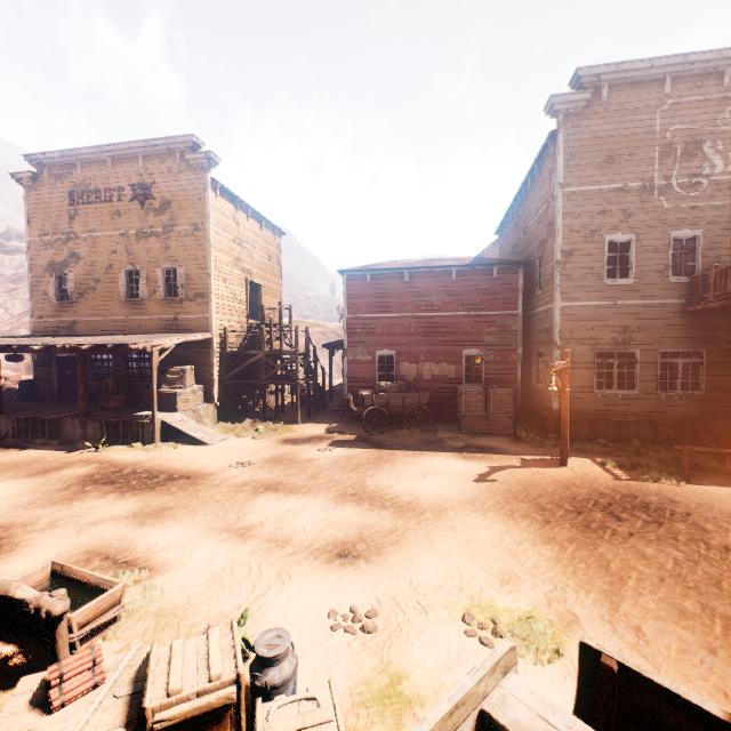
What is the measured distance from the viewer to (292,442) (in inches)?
535

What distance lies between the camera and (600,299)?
42.3 ft

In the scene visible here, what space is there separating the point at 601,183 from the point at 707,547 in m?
11.7

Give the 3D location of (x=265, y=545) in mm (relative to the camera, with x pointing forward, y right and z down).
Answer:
(6508, -1779, 3203)

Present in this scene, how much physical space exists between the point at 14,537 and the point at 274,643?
6761 millimetres

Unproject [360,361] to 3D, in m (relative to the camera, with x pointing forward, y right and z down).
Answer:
(17.53, -0.25, -0.19)

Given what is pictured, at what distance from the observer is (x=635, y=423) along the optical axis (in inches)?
512

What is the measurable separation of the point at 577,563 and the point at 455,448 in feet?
22.3

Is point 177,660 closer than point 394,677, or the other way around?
point 177,660

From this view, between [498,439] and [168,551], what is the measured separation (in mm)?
11303

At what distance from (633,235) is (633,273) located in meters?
1.29

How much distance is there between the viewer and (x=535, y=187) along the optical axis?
1581 centimetres

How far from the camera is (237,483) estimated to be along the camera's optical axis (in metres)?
9.52

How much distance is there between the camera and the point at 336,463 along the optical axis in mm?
11172

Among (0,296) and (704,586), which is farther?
(0,296)

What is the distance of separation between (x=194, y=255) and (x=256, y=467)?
10.9 meters

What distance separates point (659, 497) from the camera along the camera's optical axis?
850 cm

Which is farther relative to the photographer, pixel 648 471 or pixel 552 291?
pixel 552 291

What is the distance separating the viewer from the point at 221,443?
13398mm

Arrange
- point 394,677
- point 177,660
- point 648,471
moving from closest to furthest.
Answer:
point 177,660 → point 394,677 → point 648,471

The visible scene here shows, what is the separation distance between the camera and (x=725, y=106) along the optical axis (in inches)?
471

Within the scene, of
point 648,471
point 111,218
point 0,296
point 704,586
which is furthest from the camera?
point 0,296

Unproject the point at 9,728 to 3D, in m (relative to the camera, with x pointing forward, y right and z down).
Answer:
(2.59, -2.52, 2.57)
